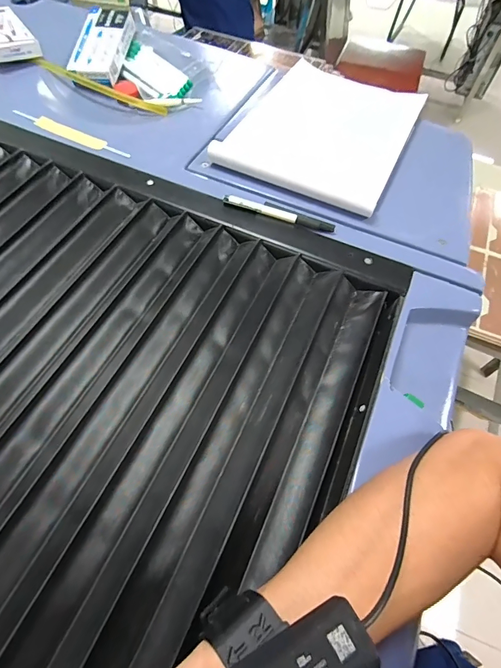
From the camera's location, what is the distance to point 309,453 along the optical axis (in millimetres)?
315

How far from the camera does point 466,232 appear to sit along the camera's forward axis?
438 mm

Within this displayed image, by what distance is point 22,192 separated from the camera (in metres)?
0.455

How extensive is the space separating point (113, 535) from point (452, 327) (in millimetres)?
368

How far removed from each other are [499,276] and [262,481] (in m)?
0.613

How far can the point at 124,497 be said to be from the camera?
0.946ft

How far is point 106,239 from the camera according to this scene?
0.435 metres

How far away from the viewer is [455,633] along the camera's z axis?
0.526m

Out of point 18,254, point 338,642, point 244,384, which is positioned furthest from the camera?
point 18,254

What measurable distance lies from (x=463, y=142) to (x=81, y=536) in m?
0.652

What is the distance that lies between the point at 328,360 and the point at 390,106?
0.437 meters

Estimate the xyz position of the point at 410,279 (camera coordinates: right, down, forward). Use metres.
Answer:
(0.172, -0.058, 0.398)

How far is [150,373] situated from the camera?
1.149 ft

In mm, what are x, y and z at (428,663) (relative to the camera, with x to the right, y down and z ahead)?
(192, 355, 399)

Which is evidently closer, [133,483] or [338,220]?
[133,483]

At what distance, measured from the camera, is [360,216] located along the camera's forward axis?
0.441 meters

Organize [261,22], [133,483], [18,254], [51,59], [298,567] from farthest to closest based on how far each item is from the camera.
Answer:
[261,22] → [51,59] → [18,254] → [133,483] → [298,567]

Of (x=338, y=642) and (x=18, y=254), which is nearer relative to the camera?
(x=338, y=642)

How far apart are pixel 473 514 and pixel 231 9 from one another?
1658 mm

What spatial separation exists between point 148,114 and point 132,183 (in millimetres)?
167

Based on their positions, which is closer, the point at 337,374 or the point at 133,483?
the point at 133,483

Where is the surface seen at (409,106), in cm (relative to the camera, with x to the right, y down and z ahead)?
(23.5, -33.7, 55.0)

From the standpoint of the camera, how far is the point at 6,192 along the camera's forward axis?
454mm
